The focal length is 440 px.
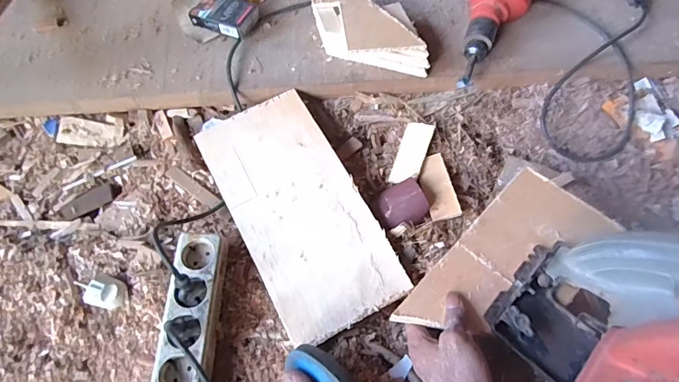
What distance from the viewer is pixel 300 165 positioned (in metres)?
0.58

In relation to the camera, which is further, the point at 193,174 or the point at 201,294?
the point at 193,174

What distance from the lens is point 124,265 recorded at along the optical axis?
0.56 meters

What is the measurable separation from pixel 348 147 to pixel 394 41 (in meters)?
0.16

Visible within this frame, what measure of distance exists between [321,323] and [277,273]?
8.0 centimetres

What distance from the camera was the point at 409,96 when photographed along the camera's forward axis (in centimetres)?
65.2

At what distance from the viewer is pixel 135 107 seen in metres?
0.64

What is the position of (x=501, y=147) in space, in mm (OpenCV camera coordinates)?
(237, -65, 640)

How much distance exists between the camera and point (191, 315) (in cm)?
49.8

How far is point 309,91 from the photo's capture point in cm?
62.6

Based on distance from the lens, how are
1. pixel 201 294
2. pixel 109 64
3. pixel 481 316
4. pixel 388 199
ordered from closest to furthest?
pixel 481 316
pixel 201 294
pixel 388 199
pixel 109 64

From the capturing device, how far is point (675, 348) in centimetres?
27.6

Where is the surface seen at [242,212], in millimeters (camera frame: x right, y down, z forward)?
(-123, 27, 553)

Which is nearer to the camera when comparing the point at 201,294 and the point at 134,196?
the point at 201,294

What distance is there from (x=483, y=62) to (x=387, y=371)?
0.45m

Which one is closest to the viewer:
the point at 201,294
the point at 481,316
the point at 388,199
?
the point at 481,316

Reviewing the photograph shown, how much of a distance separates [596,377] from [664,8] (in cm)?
65.9

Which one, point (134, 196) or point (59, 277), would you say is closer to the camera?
point (59, 277)

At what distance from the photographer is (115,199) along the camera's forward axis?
601 mm

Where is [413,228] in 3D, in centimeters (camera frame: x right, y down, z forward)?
(9.3, 4.7, 54.8)

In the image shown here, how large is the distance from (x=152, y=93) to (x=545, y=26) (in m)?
0.60

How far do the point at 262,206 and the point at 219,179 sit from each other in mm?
70

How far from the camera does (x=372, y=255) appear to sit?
52.9 cm
